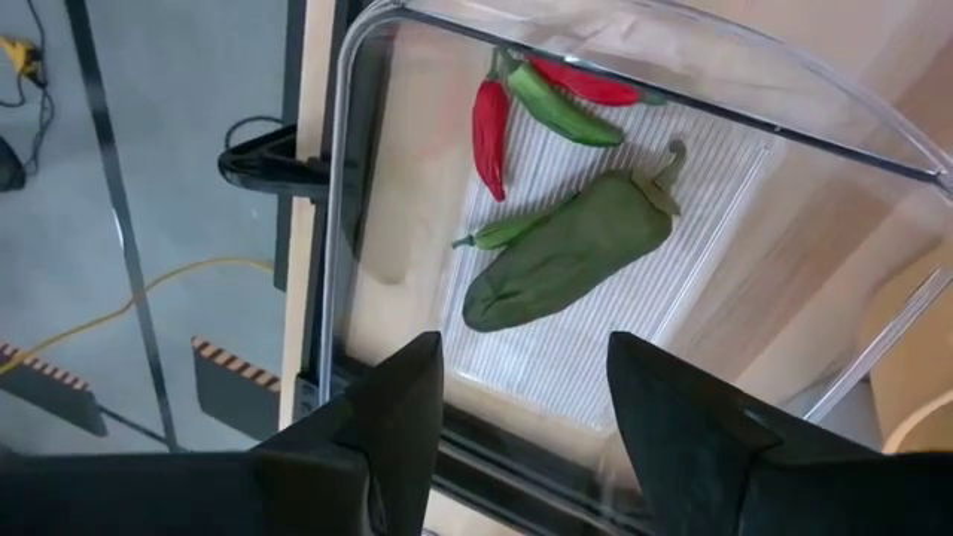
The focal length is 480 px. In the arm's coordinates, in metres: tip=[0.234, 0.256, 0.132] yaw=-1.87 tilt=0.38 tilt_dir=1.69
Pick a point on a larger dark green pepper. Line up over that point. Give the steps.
Larger dark green pepper: at (606, 228)
Spot straight below the gripper: (597, 201)
Gap right in the image: about 0.005 m
Gap up in the image: about -0.010 m
Image right, in the arm's axes = (cos(yaw), sin(yaw)) = (cos(-1.87), sin(-1.87)) = (-0.295, -0.956)
Image up, in the arm's axes = (-sin(yaw), cos(yaw)) = (0.956, -0.295)
Move = gap right * image right + gap up * image up = 0.005 * (-0.295, -0.956) + (-0.010) * (0.956, -0.295) = (-0.011, -0.002) m
New position = tip + move = (0.234, 0.256) + (-0.011, -0.002) = (0.223, 0.254) m
Length of the move = sqrt((-0.011)^2 + (-0.002)^2) = 0.011 m
Already lined up (within 0.02 m)? 0.011 < 0.02, so yes
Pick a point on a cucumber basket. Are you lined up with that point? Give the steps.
Cucumber basket: at (798, 207)
Spot straight below the gripper: (597, 201)
Gap right in the image: about 0.081 m
Gap up in the image: about -0.004 m
Image right, in the arm's axes = (cos(yaw), sin(yaw)) = (cos(-1.87), sin(-1.87)) = (-0.295, -0.956)
Image up, in the arm's axes = (-sin(yaw), cos(yaw)) = (0.956, -0.295)
Move = gap right * image right + gap up * image up = 0.081 * (-0.295, -0.956) + (-0.004) * (0.956, -0.295) = (-0.028, -0.076) m
New position = tip + move = (0.234, 0.256) + (-0.028, -0.076) = (0.206, 0.180) m
Length of the move = sqrt((-0.028)^2 + (-0.076)^2) = 0.081 m
Lined up (within 0.02 m)? 0.081 >= 0.02, so no
